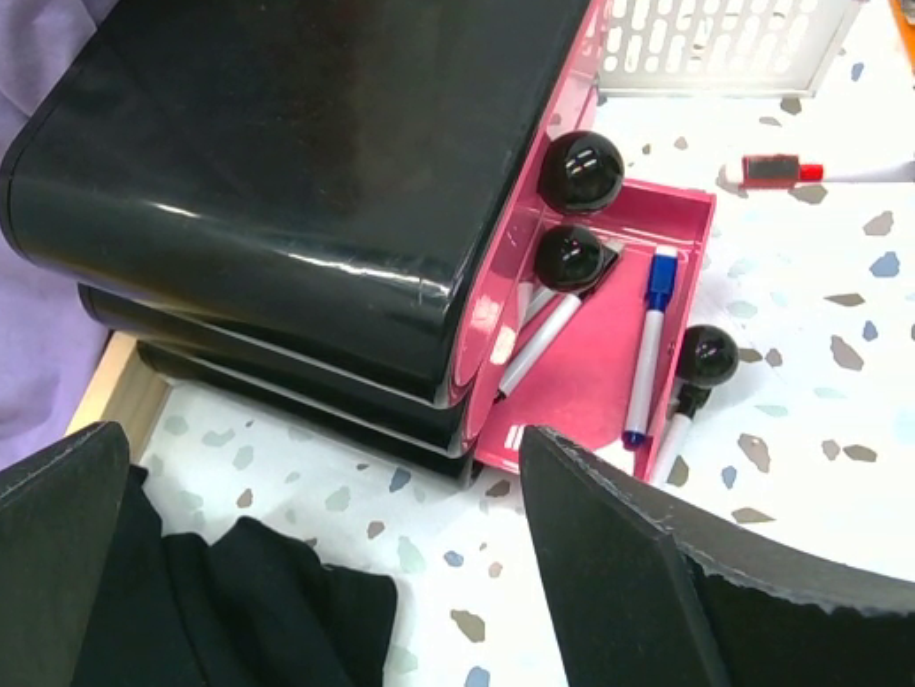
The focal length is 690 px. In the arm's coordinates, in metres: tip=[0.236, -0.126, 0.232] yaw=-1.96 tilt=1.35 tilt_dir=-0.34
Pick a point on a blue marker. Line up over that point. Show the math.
Blue marker: pixel (648, 346)
Going straight down, the gripper lands at: (436, 586)
Gap right in the picture ≈ 0.116 m
Gap up in the picture ≈ 0.105 m
Picture right, in the arm's axes = (cos(yaw), sin(yaw)) = (cos(-1.96), sin(-1.96)) = (-0.379, -0.925)
Picture up, in the arm's axes = (-sin(yaw), cos(yaw)) = (0.925, -0.379)
Move = gap right × picture right + gap up × picture up = 0.116 × (-0.379, -0.925) + 0.105 × (0.925, -0.379) = (0.053, -0.147) m
Goal = tip + move = (0.236, -0.126) + (0.053, -0.147) = (0.289, -0.273) m
Distance to move = √(0.053² + (-0.147)²) = 0.156 m
Lined up to begin with (within 0.02 m)? 0.156 ≥ 0.02, so no
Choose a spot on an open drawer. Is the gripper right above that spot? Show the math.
Open drawer: pixel (615, 314)
Going straight down, the gripper lands at: (436, 586)
Gap right in the picture ≈ 0.105 m
Gap up in the picture ≈ 0.131 m
Picture right, in the arm's axes = (cos(yaw), sin(yaw)) = (cos(-1.96), sin(-1.96)) = (-0.379, -0.925)
Picture up, in the arm's axes = (-sin(yaw), cos(yaw)) = (0.925, -0.379)
Move = gap right × picture right + gap up × picture up = 0.105 × (-0.379, -0.925) + 0.131 × (0.925, -0.379) = (0.081, -0.147) m
Goal = tip + move = (0.236, -0.126) + (0.081, -0.147) = (0.317, -0.273) m
Distance to move = √(0.081² + (-0.147)²) = 0.168 m
Lined up (within 0.02 m)? 0.168 ≥ 0.02, so no
